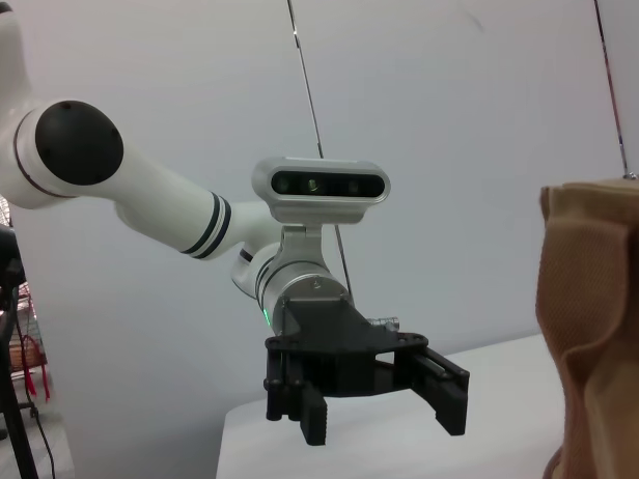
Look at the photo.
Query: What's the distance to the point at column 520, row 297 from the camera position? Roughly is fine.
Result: about 84cm
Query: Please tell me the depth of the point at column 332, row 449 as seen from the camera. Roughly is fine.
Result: about 63cm
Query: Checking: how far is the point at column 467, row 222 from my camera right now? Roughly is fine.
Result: about 83cm
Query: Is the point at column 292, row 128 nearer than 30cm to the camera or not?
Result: no
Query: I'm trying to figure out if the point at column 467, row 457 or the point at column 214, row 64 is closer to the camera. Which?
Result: the point at column 467, row 457
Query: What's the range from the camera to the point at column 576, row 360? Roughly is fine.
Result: about 29cm
